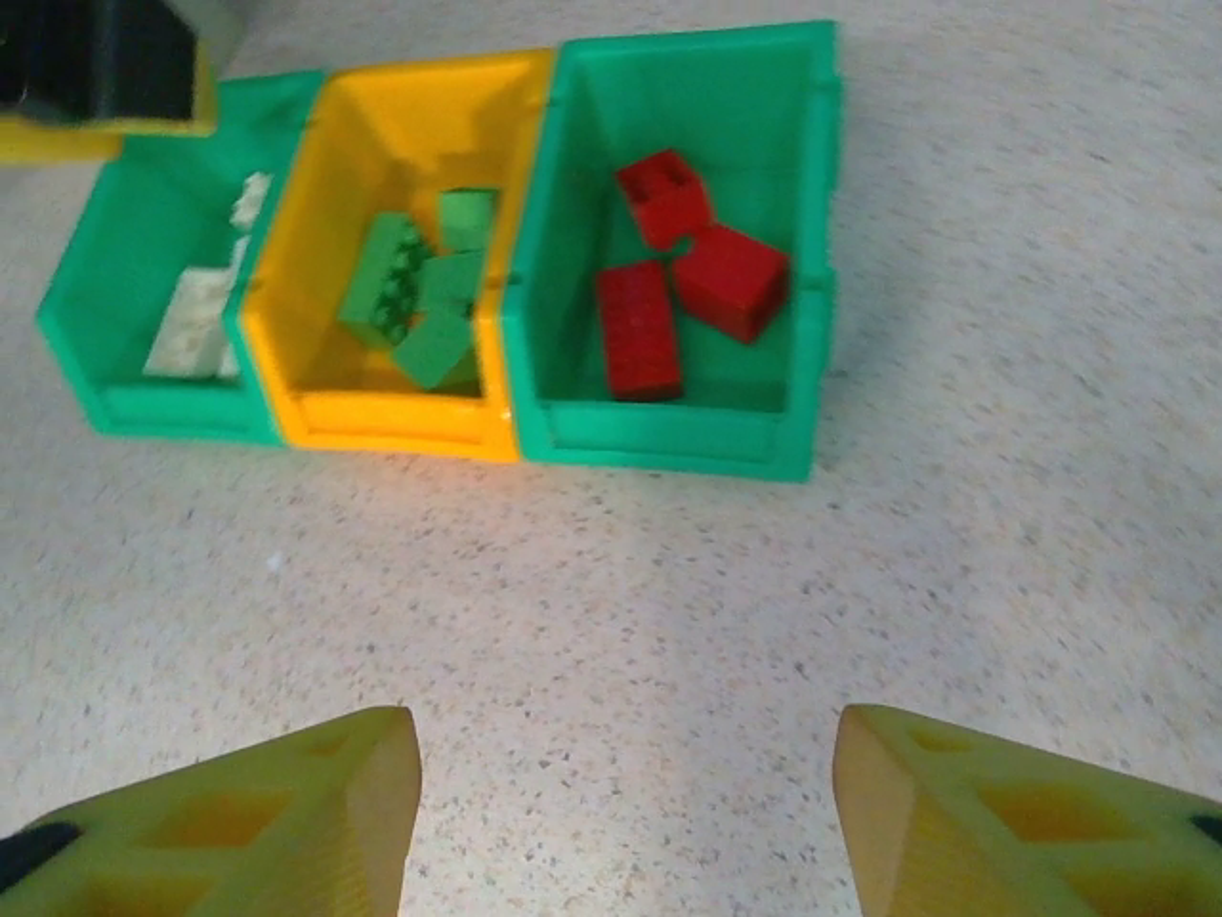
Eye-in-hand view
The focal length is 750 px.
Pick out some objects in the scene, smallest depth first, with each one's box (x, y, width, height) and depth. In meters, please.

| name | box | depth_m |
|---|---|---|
| red toy brick | [617, 149, 97, 101] | 0.318 |
| red toy brick | [672, 225, 117, 119] | 0.318 |
| red toy brick | [596, 262, 86, 139] | 0.332 |
| green plastic bin | [502, 21, 338, 460] | 0.334 |
| green toy brick | [439, 350, 40, 44] | 0.342 |
| green toy brick | [391, 311, 83, 79] | 0.343 |
| green toy brick | [338, 212, 92, 136] | 0.362 |
| green toy brick | [418, 250, 67, 67] | 0.374 |
| green toy brick | [439, 187, 57, 65] | 0.376 |
| yellow plastic bin | [241, 50, 313, 412] | 0.387 |
| white toy brick | [143, 269, 88, 109] | 0.399 |
| green plastic bin | [38, 71, 287, 372] | 0.404 |

